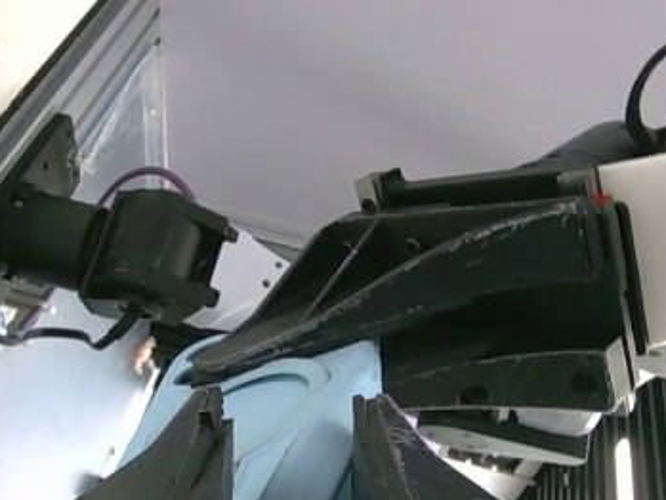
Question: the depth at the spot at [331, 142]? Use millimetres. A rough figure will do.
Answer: 801 mm

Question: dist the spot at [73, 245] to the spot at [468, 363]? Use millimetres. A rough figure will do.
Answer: 349 mm

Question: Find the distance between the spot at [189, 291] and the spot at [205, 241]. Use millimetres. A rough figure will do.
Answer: 41 mm

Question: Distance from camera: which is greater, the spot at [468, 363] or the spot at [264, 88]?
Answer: The spot at [264, 88]

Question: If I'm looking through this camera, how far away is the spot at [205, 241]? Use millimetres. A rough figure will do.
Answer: 516 mm

